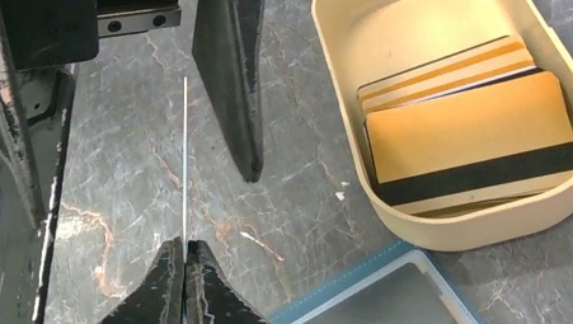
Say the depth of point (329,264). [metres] 0.301 m.
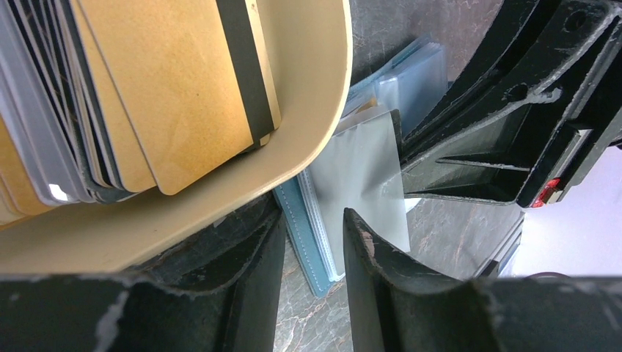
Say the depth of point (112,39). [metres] 0.063 m.
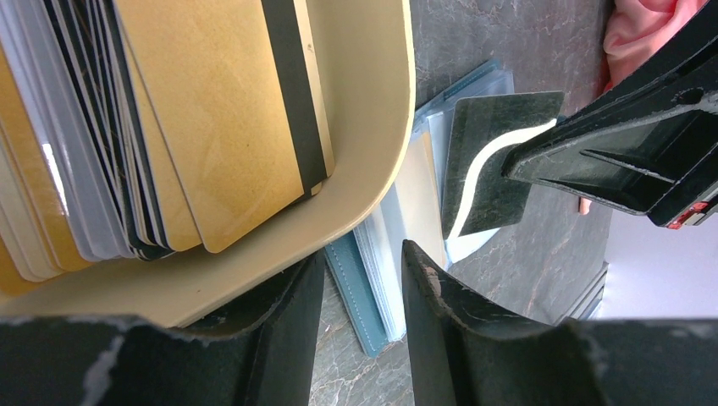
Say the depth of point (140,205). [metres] 0.072 m.
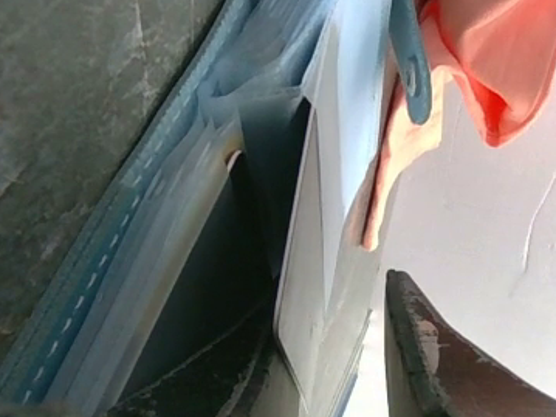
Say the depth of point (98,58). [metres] 0.078 m.
